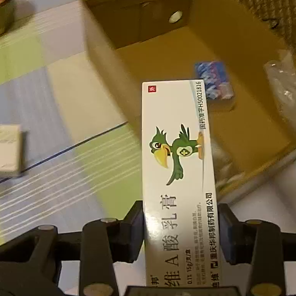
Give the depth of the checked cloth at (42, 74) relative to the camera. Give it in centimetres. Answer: 47.5 centimetres
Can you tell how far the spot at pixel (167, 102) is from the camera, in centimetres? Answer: 16.2 centimetres
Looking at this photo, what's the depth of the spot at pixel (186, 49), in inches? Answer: 20.0 inches
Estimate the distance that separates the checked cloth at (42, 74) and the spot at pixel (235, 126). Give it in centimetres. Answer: 33.9 centimetres
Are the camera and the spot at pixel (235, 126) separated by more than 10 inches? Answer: yes
